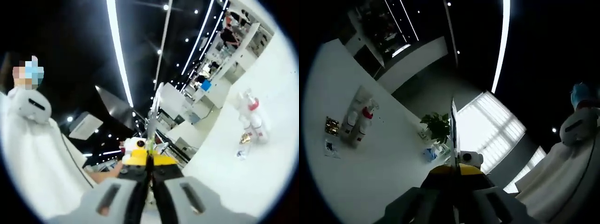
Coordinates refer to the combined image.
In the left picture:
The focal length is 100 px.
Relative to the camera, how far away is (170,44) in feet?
9.650

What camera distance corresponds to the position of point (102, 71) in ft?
6.852

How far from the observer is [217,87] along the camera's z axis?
6.999ft

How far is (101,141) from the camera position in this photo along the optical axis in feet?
14.052

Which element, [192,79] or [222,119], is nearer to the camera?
[222,119]

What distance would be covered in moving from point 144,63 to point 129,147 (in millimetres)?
3146

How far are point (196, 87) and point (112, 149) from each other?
5.999 m

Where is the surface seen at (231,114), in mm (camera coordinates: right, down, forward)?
(516, 24, 464)

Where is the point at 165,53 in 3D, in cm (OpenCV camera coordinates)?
(59.8, -219.1, 323.9)

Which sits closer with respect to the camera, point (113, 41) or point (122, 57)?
point (113, 41)

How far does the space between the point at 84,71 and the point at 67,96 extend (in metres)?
0.747

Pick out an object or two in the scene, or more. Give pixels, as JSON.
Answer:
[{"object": "gold packet", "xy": [245, 138]}]

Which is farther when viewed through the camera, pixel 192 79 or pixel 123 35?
pixel 192 79

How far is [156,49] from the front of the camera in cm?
273.9

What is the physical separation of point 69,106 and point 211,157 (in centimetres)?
287.4

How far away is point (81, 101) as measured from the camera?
7.059 feet

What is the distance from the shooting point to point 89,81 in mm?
1985

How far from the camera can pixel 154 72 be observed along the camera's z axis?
367.7 centimetres
